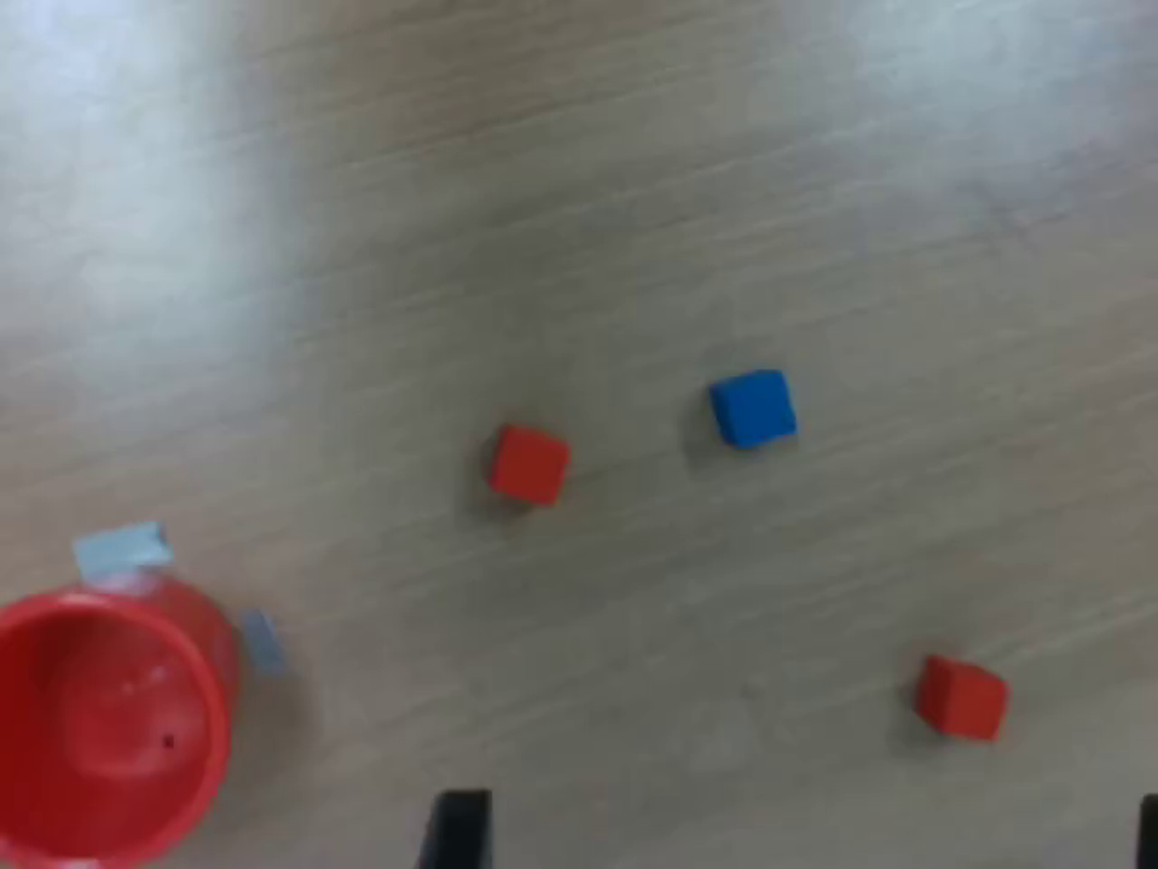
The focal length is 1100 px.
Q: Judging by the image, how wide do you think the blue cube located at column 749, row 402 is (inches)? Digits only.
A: 1.2
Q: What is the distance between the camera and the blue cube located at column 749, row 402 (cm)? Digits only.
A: 43.6
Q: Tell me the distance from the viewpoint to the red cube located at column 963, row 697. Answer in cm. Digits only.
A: 45.9
